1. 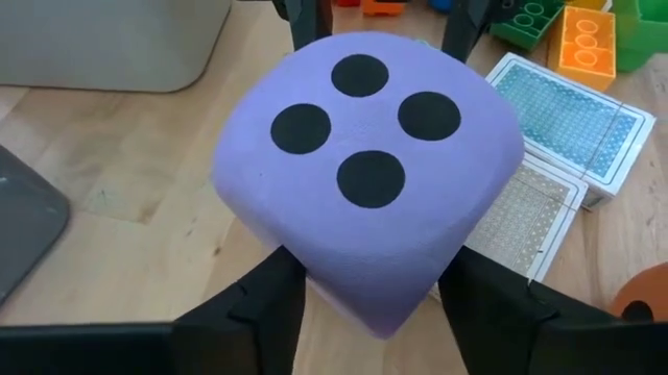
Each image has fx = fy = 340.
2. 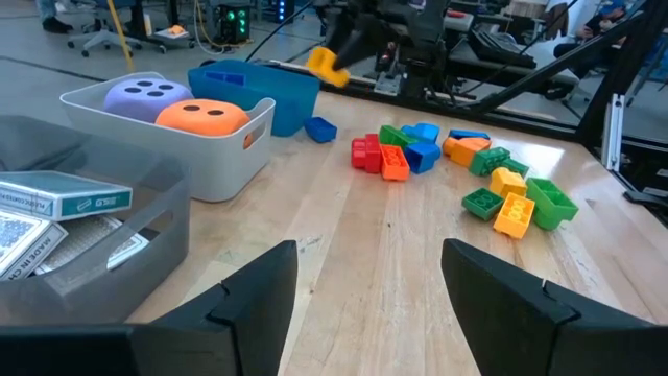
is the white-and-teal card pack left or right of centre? Left.
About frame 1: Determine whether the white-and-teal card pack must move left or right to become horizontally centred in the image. Left.
